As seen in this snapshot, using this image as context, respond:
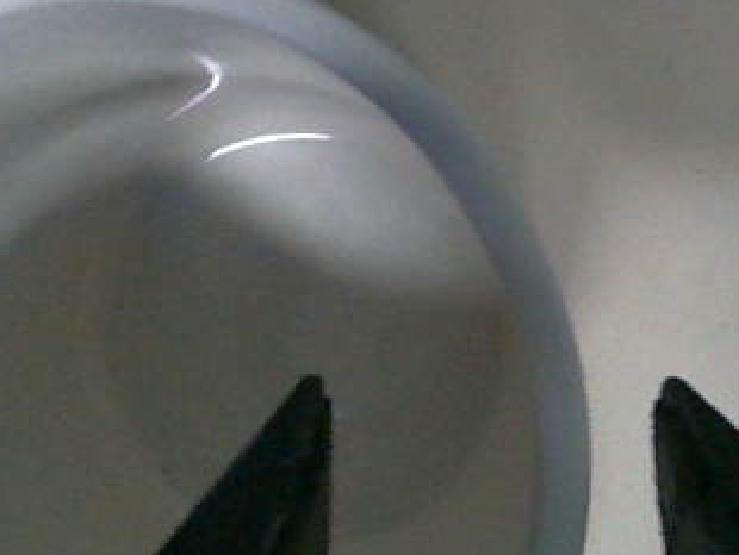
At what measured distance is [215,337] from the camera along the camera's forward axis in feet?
0.567

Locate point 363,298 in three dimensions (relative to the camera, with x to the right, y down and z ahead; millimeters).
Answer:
(-1, 4, 169)

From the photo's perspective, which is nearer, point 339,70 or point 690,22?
point 339,70

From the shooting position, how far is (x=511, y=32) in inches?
6.44

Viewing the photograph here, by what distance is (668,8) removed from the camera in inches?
6.25

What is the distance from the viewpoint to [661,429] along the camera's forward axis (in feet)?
0.317

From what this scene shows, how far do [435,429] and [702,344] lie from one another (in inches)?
1.88

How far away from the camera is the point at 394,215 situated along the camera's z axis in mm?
168

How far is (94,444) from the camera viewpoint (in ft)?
0.538

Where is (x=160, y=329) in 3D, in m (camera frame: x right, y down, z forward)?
(-0.037, 0.009, 0.174)

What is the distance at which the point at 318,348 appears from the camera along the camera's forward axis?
17.0cm

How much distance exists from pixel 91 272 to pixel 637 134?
98 millimetres

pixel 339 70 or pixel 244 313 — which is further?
pixel 244 313

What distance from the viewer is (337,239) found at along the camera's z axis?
169mm

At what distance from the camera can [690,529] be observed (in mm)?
89

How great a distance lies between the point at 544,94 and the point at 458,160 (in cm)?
8.8

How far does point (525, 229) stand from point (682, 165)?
0.293 ft

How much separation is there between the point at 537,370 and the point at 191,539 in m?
0.031

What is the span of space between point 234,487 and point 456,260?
0.297 feet

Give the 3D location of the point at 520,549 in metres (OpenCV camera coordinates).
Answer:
(0.014, 0.025, 0.090)
